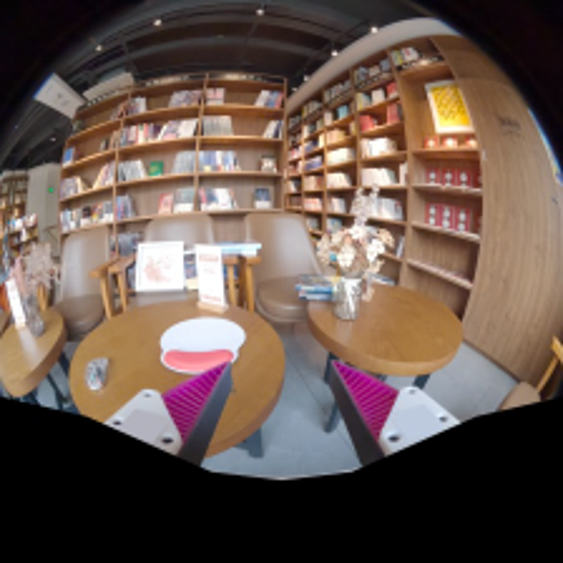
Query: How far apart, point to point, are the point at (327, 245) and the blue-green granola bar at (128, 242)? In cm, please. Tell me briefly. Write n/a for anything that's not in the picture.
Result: n/a
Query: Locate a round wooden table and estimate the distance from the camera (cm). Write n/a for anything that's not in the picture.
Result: (131, 353), 44.6 centimetres
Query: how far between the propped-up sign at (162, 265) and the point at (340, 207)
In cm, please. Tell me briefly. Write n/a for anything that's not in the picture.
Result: The distance from the propped-up sign at (162, 265) to the point at (340, 207) is 272.8 centimetres.
